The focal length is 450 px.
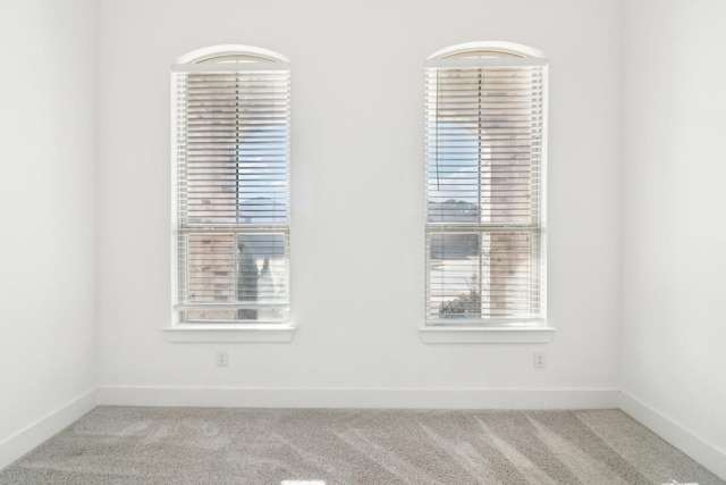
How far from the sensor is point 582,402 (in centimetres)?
303

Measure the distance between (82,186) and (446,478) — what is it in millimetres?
2798

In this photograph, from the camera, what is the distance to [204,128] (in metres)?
3.14

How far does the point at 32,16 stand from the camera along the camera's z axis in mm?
2484

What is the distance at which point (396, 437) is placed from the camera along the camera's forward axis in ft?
8.60

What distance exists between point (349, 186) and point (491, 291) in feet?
4.04

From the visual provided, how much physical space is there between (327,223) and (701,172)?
7.04 feet

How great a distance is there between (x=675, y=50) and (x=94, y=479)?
3.82 m

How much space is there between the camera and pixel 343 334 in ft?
10.0

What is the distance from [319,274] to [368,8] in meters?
1.83

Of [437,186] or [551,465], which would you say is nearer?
[551,465]

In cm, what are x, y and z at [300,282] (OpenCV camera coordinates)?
(-43, 27, 306)

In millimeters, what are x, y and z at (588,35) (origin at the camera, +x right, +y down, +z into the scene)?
(1514, -1388, 3006)

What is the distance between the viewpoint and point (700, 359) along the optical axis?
234 cm

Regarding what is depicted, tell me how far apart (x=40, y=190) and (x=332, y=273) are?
1775 millimetres

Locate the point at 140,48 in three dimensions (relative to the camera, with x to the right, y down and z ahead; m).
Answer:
(-1.52, -1.33, 3.06)

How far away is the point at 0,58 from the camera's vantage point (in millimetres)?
2256

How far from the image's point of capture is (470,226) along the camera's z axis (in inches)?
123

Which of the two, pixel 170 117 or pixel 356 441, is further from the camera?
pixel 170 117

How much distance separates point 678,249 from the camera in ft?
8.21

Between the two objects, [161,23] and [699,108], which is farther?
[161,23]
